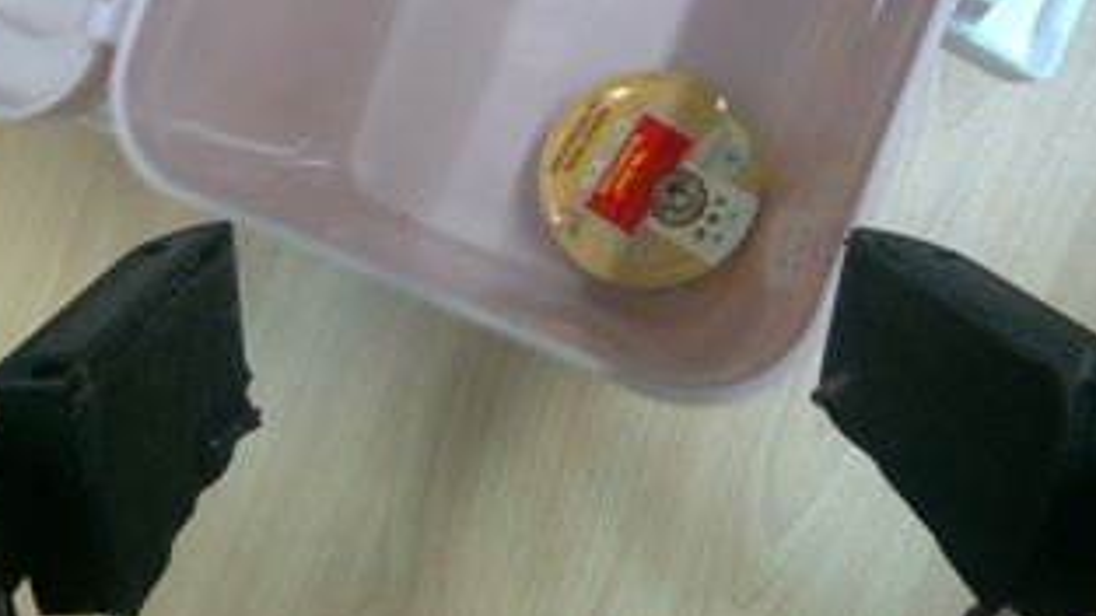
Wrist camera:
In the real world, how wide is the round golden candy tin near (x=649, y=169)?
Answer: Just about 7.0 cm.
Find the distance between the round golden candy tin near (x=649, y=169) and the camera.
Answer: The camera is 25.7 cm from the round golden candy tin near (x=649, y=169).
